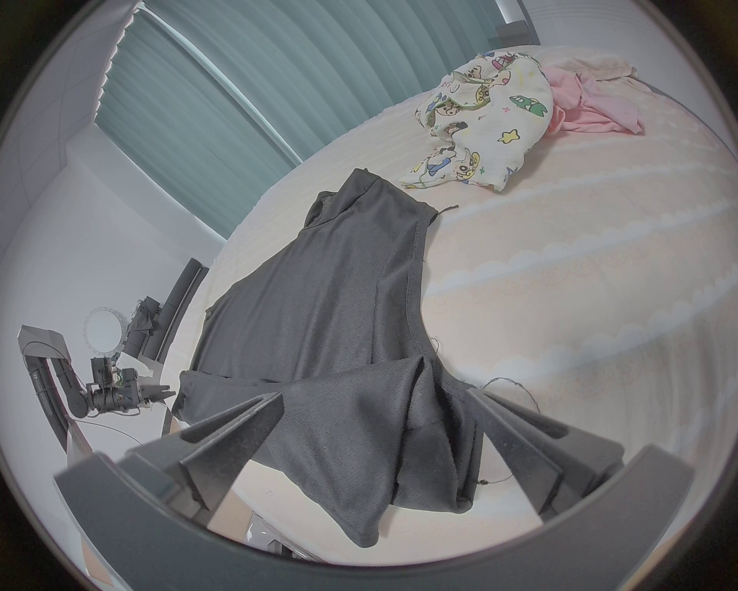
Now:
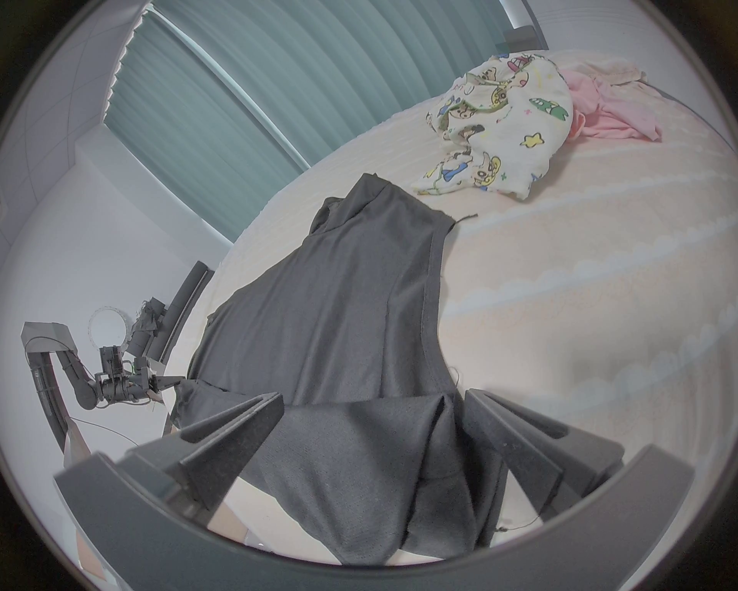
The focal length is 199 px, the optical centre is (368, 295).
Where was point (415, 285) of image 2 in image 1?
[400, 268]
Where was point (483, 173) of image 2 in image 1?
[464, 168]
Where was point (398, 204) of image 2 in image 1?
[387, 197]
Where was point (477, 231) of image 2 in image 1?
[458, 220]
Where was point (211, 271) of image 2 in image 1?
[205, 268]
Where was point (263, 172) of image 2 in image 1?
[255, 168]
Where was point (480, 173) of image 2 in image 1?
[462, 168]
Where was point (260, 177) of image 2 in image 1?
[253, 172]
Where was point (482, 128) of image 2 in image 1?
[465, 125]
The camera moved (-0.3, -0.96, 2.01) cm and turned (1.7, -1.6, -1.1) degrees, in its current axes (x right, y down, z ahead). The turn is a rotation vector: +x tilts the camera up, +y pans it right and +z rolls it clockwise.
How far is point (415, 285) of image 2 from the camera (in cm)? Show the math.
Match in image 1: (400, 268)
Lens distortion: small
Without the rotation = (400, 268) rotated by (-1.7, 1.6, 1.1) degrees = (406, 275)
Parallax in y = 275 - 285 = -10 px
Pixels from centre = 275 - 295 = -20 px
Depth = (focal length × move down - pixels from centre × move ahead) / parallax = (199 × (-0.96) - (-20) × 2.01) / (-10) = (-191.04 - (-40.2)) / (-10) = -150.84 / (-10) = 15.1 cm
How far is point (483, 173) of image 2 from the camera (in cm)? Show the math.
Match in image 1: (464, 168)
Lens distortion: too large to triangulate
Estimated depth ≈ 17.6 cm
